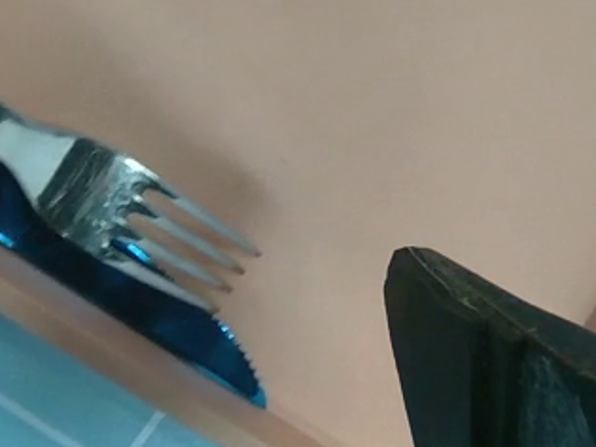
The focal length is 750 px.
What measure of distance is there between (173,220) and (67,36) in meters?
0.055

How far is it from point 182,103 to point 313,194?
0.046m

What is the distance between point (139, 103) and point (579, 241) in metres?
0.143

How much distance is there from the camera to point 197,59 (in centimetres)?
19.7

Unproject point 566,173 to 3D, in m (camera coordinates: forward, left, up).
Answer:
(0.238, -0.082, 0.016)

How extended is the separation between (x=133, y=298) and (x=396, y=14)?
0.354 ft

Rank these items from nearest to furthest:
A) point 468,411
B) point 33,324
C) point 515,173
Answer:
point 468,411, point 33,324, point 515,173

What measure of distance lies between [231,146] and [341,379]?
7.8cm

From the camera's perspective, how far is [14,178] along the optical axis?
17.5 cm

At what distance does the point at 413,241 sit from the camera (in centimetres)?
22.7

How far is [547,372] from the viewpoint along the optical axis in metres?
0.088

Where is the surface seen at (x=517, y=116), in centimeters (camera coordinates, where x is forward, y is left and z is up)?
(23.0, -6.5, 3.2)

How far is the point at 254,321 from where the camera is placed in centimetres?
21.5

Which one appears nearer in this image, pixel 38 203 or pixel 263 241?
pixel 38 203

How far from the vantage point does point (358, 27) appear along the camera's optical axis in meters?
0.210

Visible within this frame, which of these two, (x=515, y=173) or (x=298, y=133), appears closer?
(x=298, y=133)

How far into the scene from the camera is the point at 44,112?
18.7 centimetres

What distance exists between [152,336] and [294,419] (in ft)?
0.178

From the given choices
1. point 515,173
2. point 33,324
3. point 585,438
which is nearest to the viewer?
point 585,438

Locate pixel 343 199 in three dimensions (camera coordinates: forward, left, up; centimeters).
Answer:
(21.7, -1.3, 0.7)

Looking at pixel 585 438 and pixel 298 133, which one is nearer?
pixel 585 438

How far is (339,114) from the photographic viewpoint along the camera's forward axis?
0.213m

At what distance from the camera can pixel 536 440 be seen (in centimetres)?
9.2
